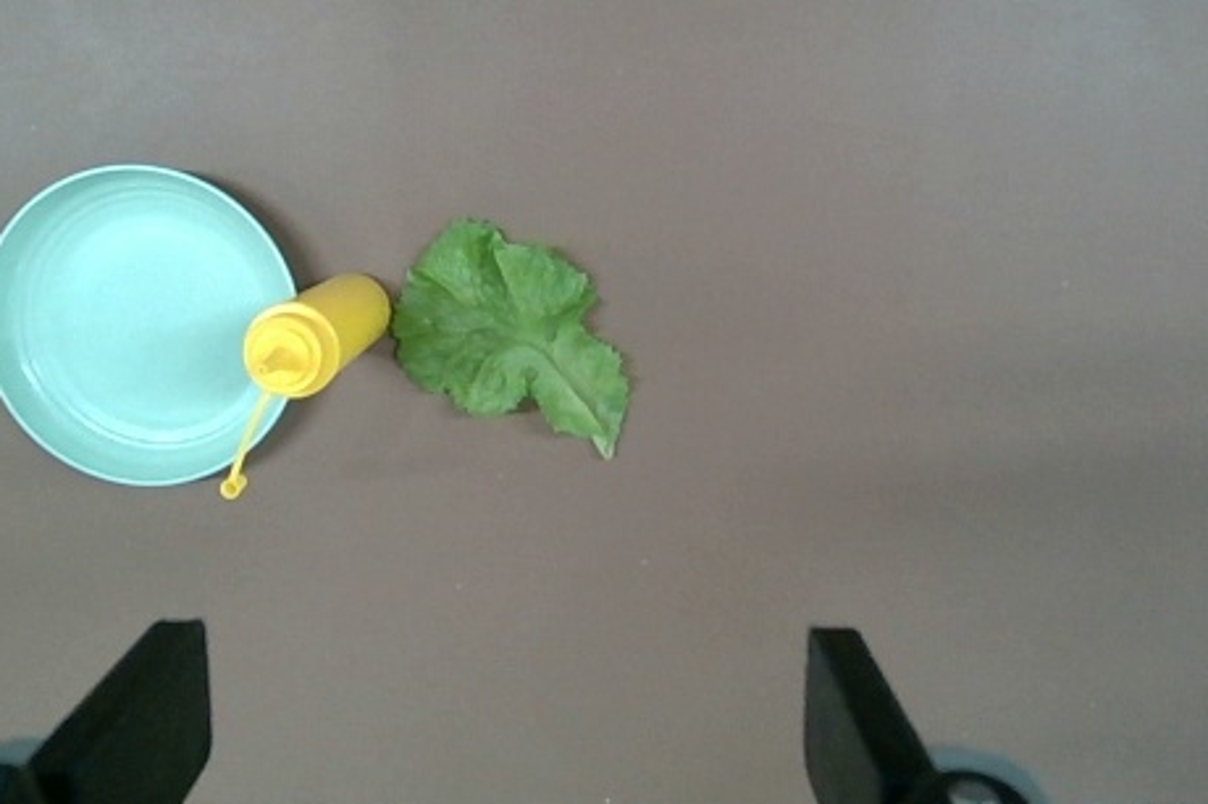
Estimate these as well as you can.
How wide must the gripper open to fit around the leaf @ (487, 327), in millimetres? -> 143 mm
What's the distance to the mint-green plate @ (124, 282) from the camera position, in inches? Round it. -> 25 in
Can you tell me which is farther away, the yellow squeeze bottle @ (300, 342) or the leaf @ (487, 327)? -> the leaf
